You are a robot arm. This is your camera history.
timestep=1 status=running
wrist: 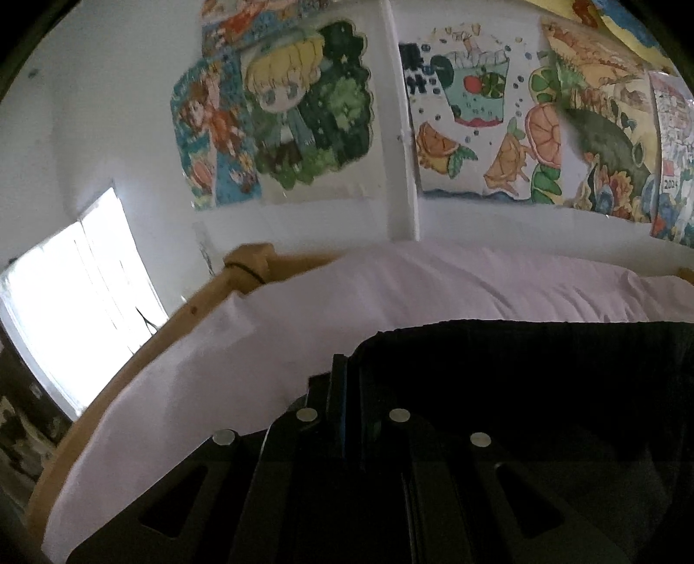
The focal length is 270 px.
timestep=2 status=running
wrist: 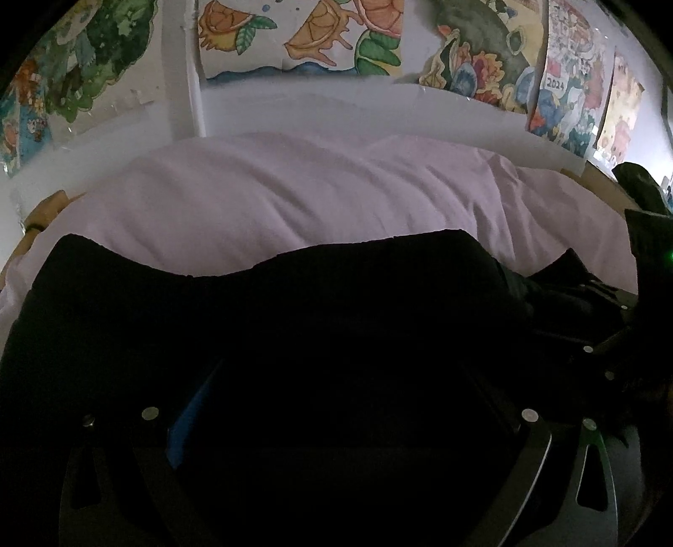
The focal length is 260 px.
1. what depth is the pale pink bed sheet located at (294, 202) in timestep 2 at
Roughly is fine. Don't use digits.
Seven inches.
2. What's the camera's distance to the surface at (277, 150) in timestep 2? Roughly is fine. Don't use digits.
Eight inches.
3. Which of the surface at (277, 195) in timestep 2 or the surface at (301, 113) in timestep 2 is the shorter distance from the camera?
The surface at (277, 195) in timestep 2.
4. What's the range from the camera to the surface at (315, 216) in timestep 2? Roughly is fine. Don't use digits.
Seven inches.
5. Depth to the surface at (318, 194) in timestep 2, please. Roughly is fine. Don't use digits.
Seven inches.
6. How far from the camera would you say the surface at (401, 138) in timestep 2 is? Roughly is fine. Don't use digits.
Eleven inches.
